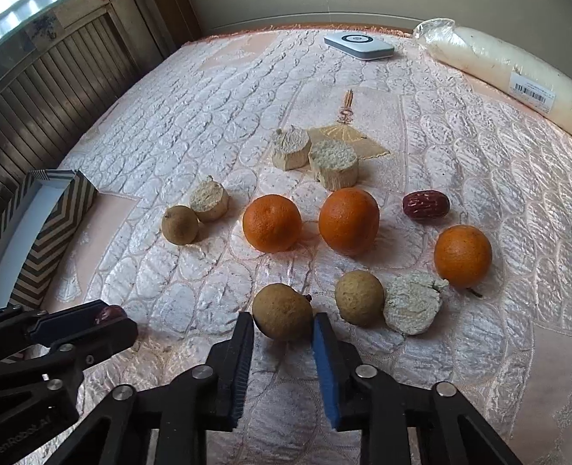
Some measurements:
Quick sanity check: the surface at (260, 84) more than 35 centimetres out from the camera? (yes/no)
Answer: No.
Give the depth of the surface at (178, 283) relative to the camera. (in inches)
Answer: 6 inches.
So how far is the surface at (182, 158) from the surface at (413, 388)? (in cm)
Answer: About 23 centimetres, straight-line.
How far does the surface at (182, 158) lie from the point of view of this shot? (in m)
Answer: Its depth is about 0.22 metres.
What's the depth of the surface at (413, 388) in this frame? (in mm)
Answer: Its depth is about 68 millimetres.
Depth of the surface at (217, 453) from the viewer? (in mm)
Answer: Depth: 96 millimetres.
